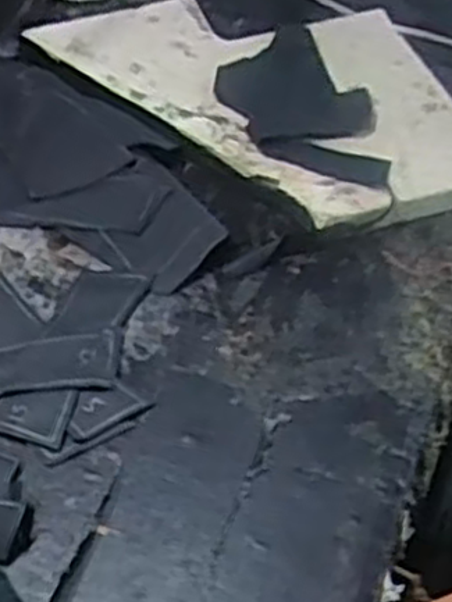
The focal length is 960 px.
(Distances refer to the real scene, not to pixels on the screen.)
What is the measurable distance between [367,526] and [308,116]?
316mm

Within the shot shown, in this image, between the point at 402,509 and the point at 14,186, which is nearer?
the point at 402,509

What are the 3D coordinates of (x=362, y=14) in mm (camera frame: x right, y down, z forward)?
(110, -231, 814)

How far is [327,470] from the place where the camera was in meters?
0.515

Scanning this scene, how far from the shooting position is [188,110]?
0.717 meters

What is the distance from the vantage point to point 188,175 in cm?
69.6

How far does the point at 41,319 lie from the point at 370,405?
0.209 meters

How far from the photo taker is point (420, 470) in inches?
20.81

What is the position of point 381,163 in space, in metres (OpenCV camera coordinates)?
(0.104, -0.091, 0.665)

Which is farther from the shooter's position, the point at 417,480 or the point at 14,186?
the point at 14,186

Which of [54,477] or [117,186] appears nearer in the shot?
[54,477]

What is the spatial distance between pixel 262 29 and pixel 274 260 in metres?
0.252

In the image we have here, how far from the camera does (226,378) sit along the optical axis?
0.565 meters

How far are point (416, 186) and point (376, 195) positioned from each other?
0.089 feet

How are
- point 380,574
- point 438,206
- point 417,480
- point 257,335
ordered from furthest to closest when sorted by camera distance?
point 438,206
point 257,335
point 417,480
point 380,574

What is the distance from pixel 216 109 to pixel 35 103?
13.7cm

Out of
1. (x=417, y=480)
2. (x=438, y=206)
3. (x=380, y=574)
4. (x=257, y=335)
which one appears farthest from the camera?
(x=438, y=206)

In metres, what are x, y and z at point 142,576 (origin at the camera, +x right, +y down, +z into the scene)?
(-0.042, 0.138, 0.473)

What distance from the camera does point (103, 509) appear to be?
50.1 cm

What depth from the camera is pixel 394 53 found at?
75.5 centimetres

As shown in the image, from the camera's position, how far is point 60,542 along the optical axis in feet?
1.595

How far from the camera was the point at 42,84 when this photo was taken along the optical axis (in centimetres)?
75.0

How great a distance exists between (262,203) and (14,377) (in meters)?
0.216
